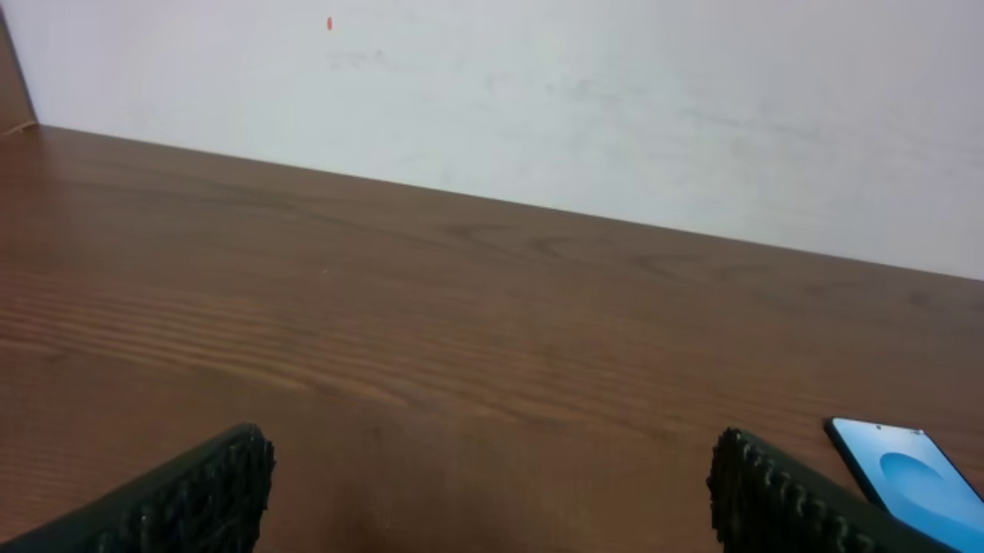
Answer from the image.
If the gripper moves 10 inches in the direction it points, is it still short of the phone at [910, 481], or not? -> No.
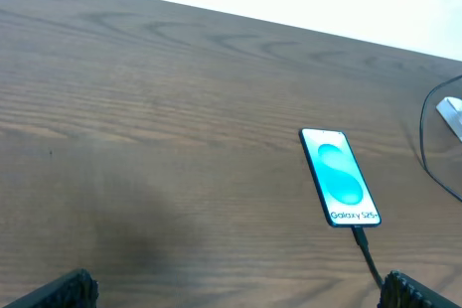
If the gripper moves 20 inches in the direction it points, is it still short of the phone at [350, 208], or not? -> No.
